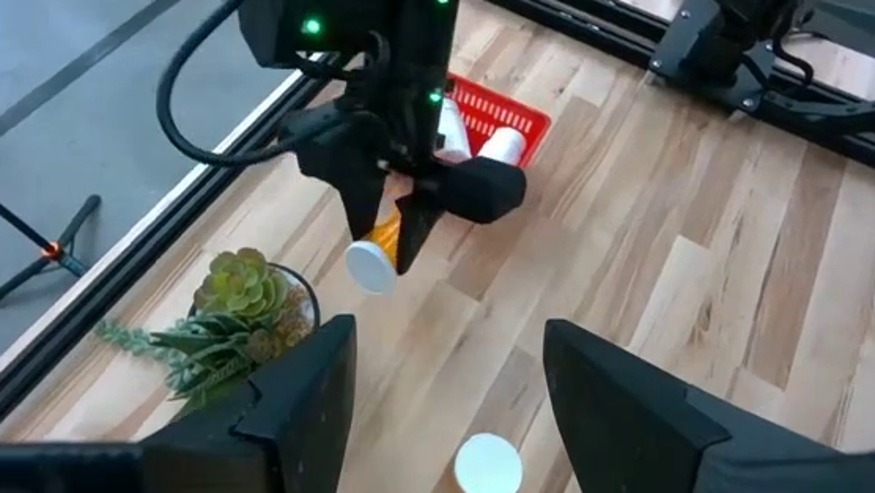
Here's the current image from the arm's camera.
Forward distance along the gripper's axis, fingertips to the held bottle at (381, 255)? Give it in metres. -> 0.263 metres
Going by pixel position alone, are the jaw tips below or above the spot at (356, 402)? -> above
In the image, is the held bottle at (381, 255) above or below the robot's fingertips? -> above
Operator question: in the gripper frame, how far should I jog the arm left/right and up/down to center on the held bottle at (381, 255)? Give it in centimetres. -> left by 3.3 centimetres, down by 7.5 centimetres
